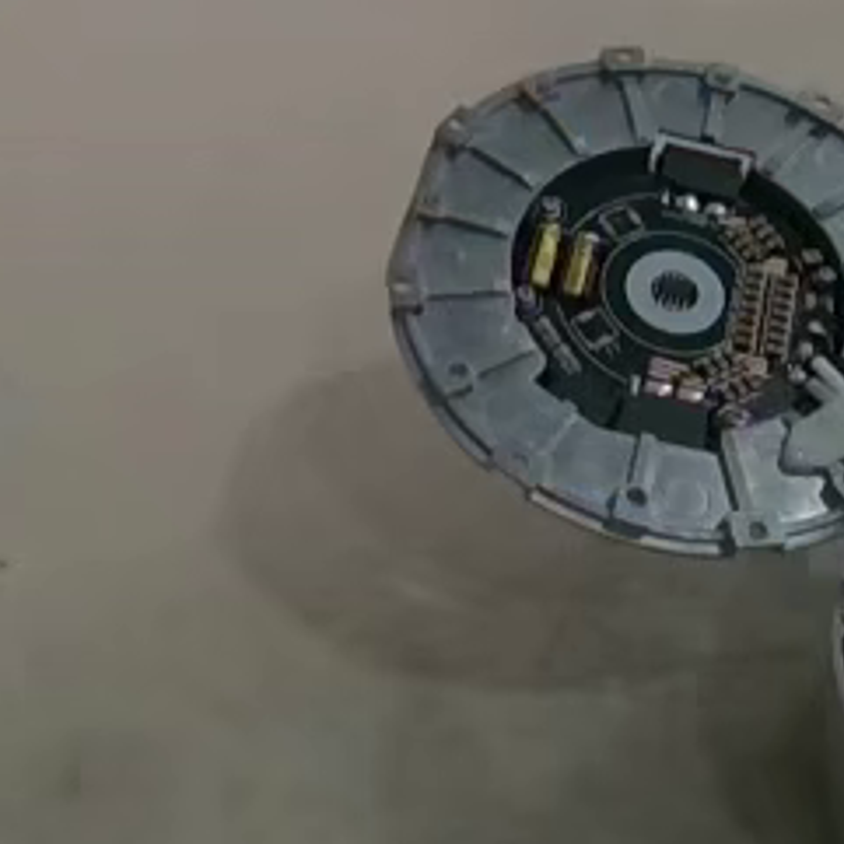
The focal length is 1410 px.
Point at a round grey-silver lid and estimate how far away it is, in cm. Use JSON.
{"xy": [667, 292], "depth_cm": 19.4}
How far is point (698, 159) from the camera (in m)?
0.197
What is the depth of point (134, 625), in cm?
22.0
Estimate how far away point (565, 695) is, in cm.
19.7
